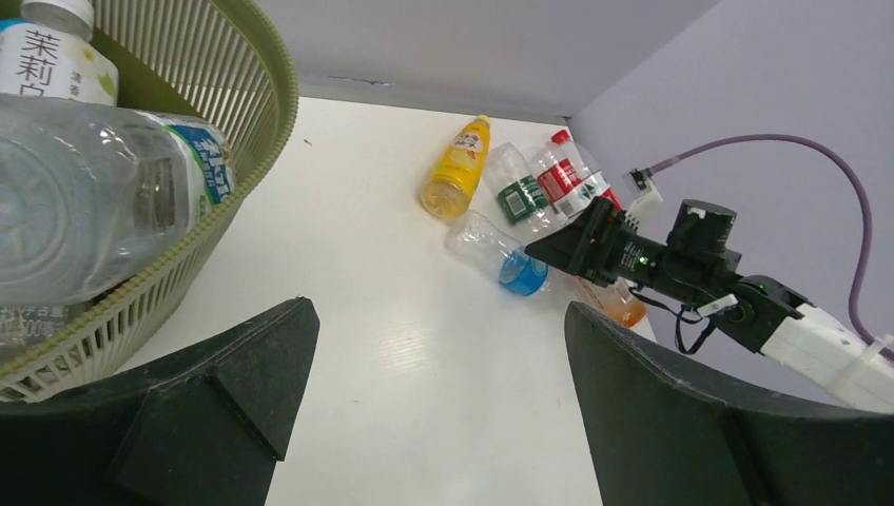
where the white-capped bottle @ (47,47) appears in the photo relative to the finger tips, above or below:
above
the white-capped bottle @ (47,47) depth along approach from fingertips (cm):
14.3
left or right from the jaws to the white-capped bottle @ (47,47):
left
